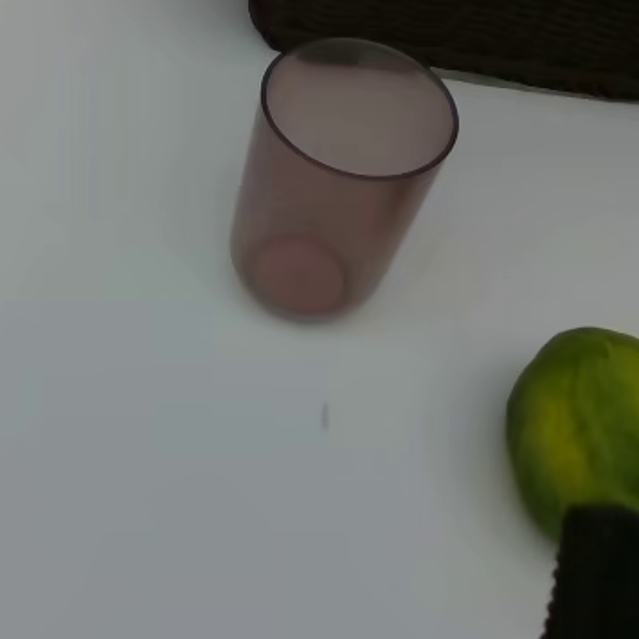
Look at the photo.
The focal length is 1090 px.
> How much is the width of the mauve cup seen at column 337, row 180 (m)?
0.07 m
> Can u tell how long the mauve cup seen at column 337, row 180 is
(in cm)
11 cm
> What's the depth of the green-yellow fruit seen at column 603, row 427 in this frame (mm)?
360 mm
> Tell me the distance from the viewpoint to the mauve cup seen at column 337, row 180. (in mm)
355 mm
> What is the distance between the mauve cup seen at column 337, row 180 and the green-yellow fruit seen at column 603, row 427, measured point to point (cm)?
12 cm
